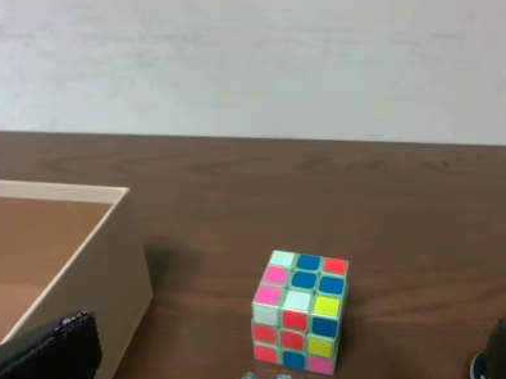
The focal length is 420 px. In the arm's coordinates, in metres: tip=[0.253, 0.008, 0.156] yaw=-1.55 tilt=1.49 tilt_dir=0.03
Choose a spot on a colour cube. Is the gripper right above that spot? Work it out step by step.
Colour cube: at (299, 301)
Where the gripper would land: below the image
Gap right in the image ≈ 0.002 m
Gap up in the image ≈ 0.129 m
Image right, in the arm's axes = (cos(yaw), sin(yaw)) = (cos(-1.55), sin(-1.55)) = (0.021, -1.000)
Image up, in the arm's axes = (-sin(yaw), cos(yaw)) = (1.000, 0.021)
Move = gap right * image right + gap up * image up = 0.002 * (0.021, -1.000) + 0.129 * (1.000, 0.021) = (0.129, 0.001) m
New position = tip + move = (0.253, 0.008) + (0.129, 0.001) = (0.382, 0.009) m
Length of the move = sqrt(0.129^2 + 0.001^2) = 0.129 m
Lined up (within 0.02 m)? 0.129 >= 0.02, so no
